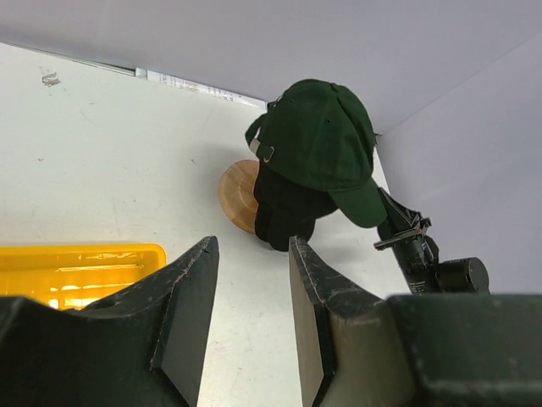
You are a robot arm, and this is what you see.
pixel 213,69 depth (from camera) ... 70.1 cm
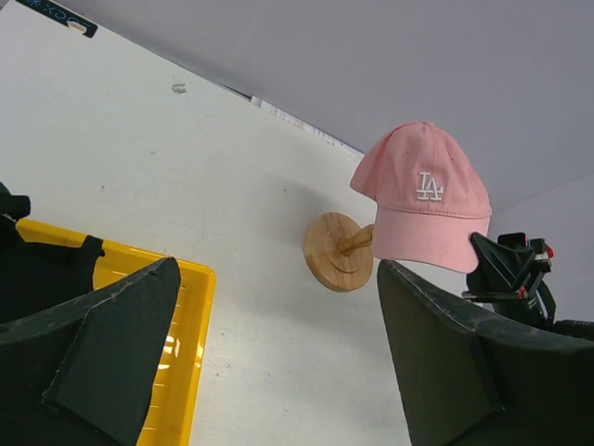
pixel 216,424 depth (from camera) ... 48.5 cm
